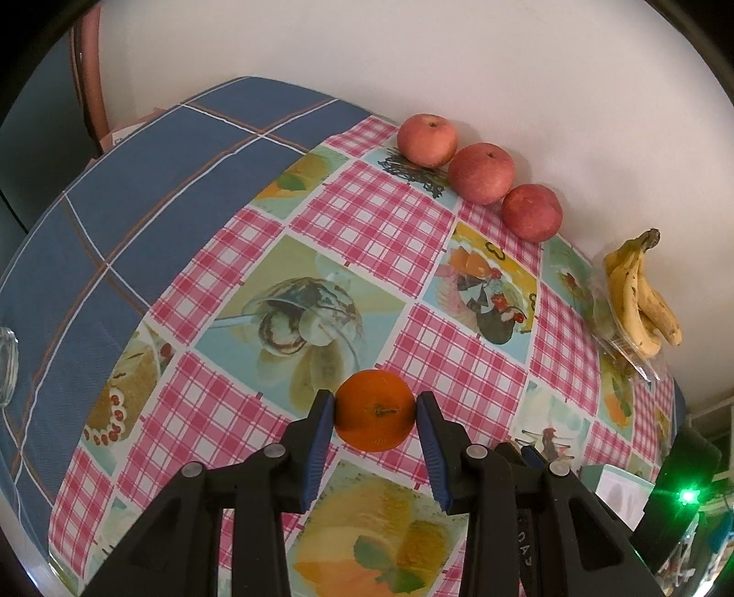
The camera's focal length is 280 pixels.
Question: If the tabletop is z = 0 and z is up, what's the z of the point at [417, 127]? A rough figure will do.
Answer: approx. 0.04 meters

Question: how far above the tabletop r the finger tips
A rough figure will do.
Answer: approx. 0.06 meters

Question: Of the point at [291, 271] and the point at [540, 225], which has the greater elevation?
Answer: the point at [540, 225]

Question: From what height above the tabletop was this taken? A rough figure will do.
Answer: approx. 0.19 meters

